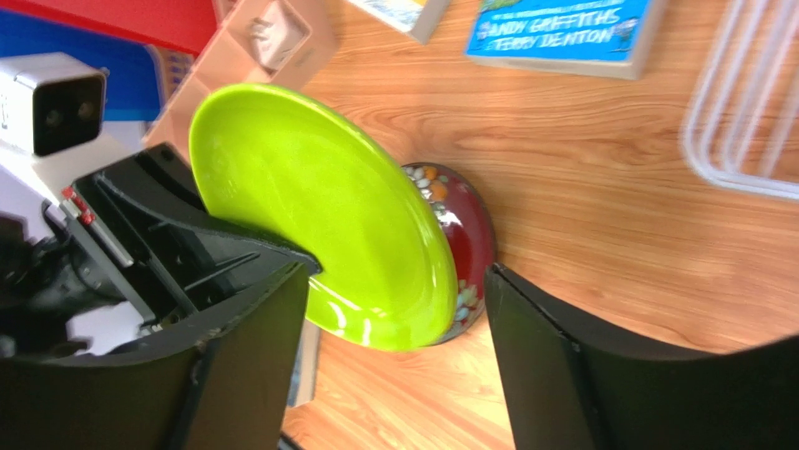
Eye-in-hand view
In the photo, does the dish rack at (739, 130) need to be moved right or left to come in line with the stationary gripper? left
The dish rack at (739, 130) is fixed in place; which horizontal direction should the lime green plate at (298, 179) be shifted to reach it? right
